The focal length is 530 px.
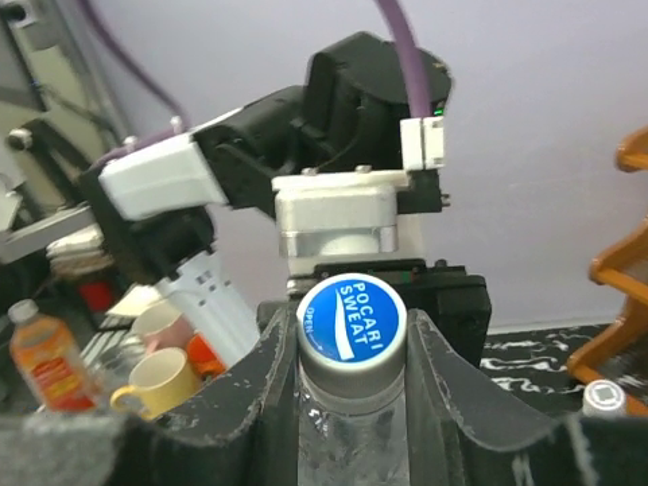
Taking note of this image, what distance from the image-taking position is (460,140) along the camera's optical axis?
70.2 cm

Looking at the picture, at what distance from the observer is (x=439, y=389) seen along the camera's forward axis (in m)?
0.086

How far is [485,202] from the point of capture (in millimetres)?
741

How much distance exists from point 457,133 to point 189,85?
369mm

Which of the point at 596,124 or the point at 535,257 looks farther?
the point at 535,257

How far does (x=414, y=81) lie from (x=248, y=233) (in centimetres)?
68.1

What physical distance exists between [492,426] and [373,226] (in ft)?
0.374

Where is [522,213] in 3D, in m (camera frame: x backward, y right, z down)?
(-0.739, 0.284, -0.043)

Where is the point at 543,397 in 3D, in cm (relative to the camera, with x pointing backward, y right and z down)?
(-66.5, 28.7, 20.2)

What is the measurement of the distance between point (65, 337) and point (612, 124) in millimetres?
846

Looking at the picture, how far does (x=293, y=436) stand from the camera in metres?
0.091

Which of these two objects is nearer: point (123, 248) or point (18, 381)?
point (123, 248)

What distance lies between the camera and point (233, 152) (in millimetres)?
327

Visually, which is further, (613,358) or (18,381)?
(18,381)

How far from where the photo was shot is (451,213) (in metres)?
0.761

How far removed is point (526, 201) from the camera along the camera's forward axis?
2.388 ft

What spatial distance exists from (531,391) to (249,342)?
0.387 meters

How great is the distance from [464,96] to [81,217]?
0.576 meters

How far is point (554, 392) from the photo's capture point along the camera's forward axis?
66.6cm

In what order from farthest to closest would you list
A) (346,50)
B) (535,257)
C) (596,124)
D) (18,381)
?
1. (18,381)
2. (535,257)
3. (596,124)
4. (346,50)

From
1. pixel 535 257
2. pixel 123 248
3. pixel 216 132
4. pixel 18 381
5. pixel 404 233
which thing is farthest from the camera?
pixel 18 381

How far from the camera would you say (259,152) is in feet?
1.038

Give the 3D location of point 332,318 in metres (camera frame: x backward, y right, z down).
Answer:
(-0.129, 0.002, 0.018)
